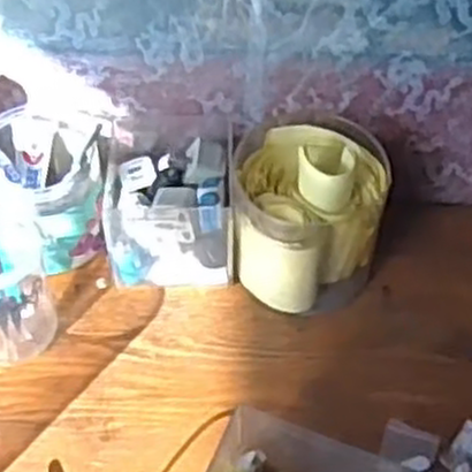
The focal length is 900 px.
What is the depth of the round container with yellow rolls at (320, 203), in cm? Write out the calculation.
Edges: (308, 114), (308, 314)
True size ~ 17.0 cm
Size in pixels = 314 - 114 = 200 px
Depth = focal length * true size / size in pixels = 900 * 17.0 / 200 = 76.5 cm
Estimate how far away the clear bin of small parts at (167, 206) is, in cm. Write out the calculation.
Edges: (211, 125), (211, 287)
True size ~ 14.2 cm
Size in pixels = 287 - 125 = 162 px
Depth = focal length * true size / size in pixels = 900 * 14.2 / 162 = 78.9 cm
